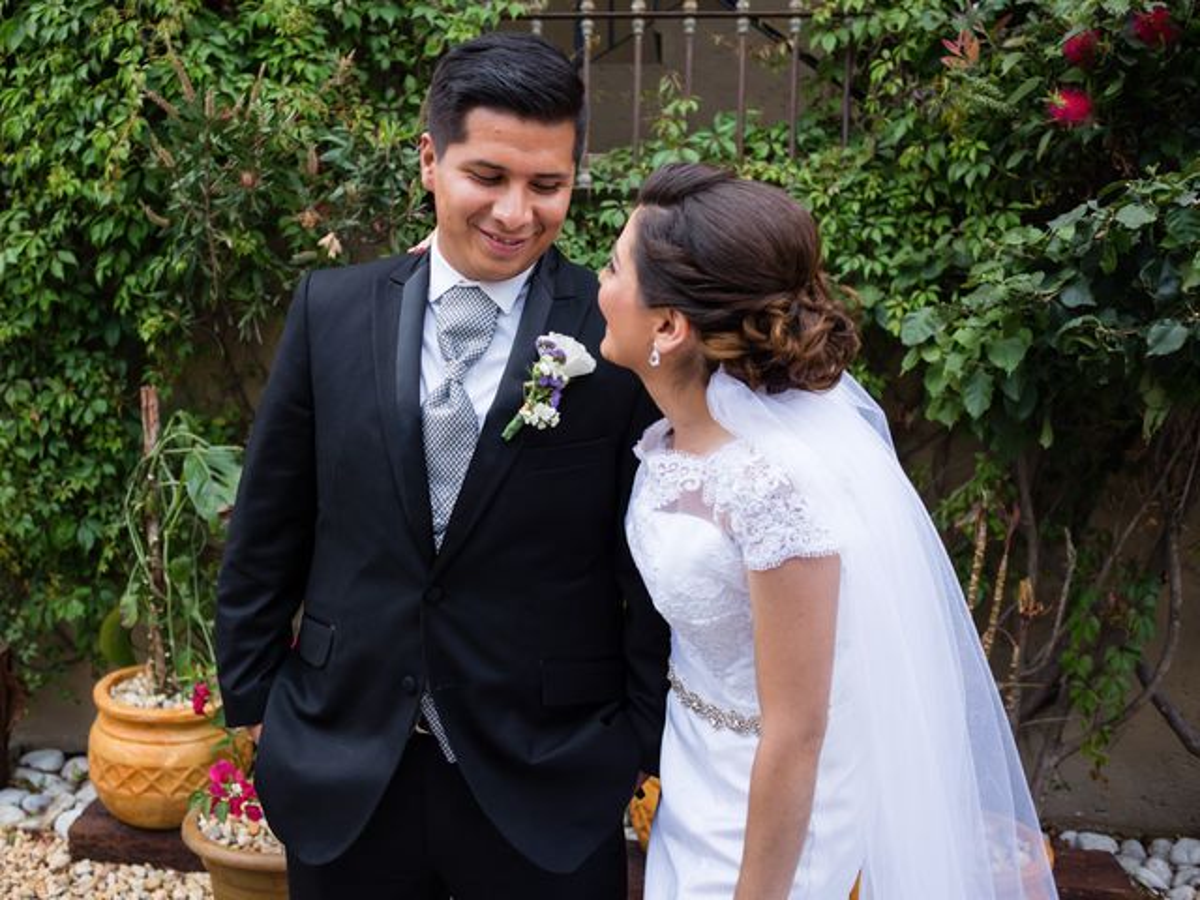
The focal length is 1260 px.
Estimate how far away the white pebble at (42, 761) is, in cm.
440.6
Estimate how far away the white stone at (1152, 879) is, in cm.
380.1
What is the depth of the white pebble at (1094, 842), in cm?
398.4
